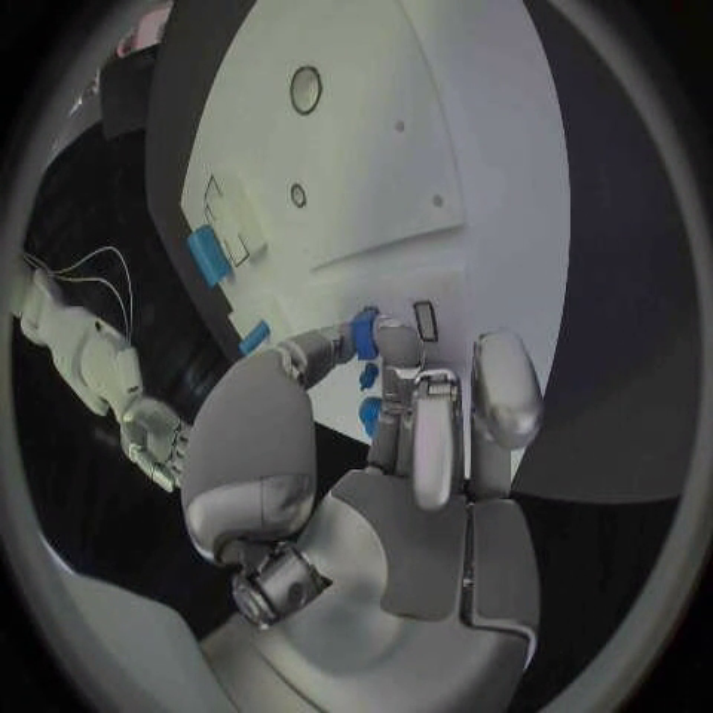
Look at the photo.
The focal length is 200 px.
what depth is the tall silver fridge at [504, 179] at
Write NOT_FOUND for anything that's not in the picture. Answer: NOT_FOUND
How far is the board at [372, 134] from where the picture was taken? Write NOT_FOUND for anything that's not in the picture. Answer: About 7.0 centimeters from the camera.
